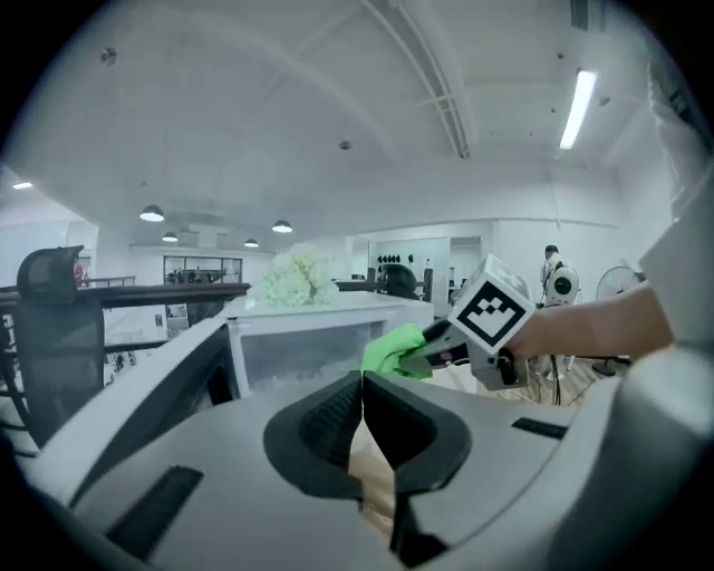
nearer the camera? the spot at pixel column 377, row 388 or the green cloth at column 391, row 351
spot at pixel column 377, row 388
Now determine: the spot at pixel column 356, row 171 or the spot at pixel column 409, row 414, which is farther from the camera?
spot at pixel column 356, row 171
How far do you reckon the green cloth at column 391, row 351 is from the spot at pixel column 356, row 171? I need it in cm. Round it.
407
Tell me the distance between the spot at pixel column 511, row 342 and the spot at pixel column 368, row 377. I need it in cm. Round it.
18
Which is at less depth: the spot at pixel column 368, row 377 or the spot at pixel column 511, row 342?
spot at pixel column 368, row 377
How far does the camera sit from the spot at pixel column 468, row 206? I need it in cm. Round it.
256
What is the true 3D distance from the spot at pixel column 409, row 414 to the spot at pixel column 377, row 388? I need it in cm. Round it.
3
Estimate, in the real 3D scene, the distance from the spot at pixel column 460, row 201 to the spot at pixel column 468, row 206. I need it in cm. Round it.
18
